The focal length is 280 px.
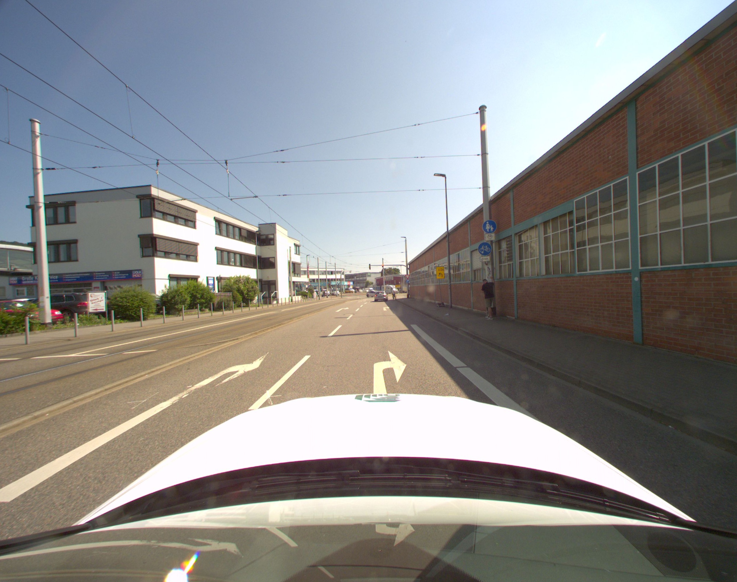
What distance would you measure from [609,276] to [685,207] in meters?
1.75

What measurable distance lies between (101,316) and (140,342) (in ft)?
33.8

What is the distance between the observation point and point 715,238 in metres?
4.97

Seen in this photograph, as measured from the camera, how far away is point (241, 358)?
666cm

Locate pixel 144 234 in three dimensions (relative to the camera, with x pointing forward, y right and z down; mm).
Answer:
(24242, -20122, -4764)

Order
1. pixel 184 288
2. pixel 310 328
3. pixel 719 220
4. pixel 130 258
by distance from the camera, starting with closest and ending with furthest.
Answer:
pixel 719 220
pixel 310 328
pixel 184 288
pixel 130 258

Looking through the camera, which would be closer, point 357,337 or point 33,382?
point 33,382

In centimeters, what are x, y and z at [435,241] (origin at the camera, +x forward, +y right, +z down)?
(2429, 541, -418)

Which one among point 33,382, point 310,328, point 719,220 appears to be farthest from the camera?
point 310,328

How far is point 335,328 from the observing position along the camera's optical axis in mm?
11625

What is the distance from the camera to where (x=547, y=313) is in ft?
29.0

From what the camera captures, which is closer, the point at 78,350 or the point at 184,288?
the point at 78,350

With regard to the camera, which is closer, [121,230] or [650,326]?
[650,326]

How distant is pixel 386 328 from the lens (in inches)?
444

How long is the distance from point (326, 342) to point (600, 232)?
27.1 ft

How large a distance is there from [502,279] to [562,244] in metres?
3.60

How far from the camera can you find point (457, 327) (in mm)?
10306

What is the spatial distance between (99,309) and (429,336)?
1759cm

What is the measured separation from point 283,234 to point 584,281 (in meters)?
43.3

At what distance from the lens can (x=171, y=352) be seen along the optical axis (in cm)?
712

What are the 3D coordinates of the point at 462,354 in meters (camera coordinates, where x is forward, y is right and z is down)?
(6.38, 2.06, 1.50)

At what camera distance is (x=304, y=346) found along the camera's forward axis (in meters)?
7.84

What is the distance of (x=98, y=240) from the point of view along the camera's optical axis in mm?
24834
